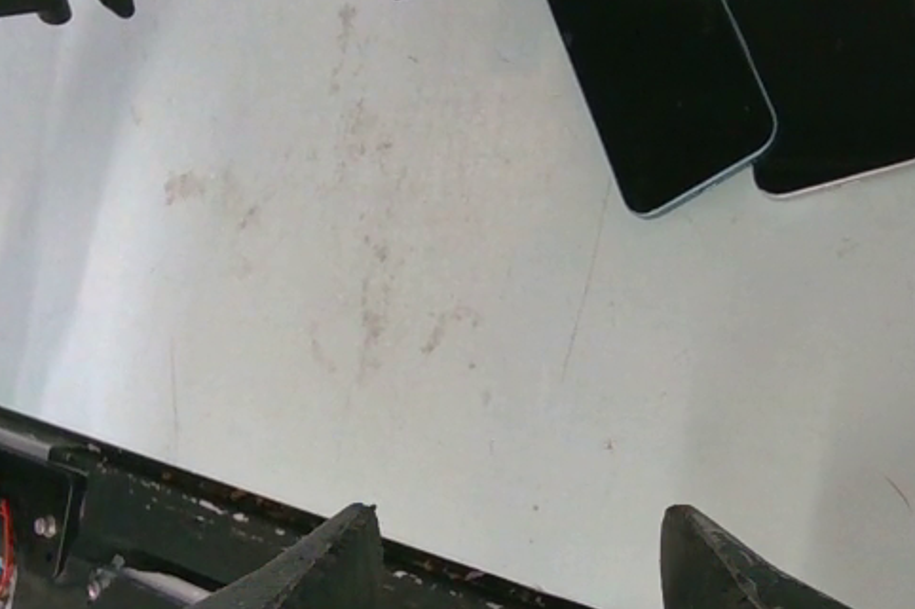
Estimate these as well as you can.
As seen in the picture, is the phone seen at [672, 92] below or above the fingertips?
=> above
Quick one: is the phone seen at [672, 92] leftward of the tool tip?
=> nope
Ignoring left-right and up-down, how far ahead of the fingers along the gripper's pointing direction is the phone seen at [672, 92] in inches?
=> 9.9
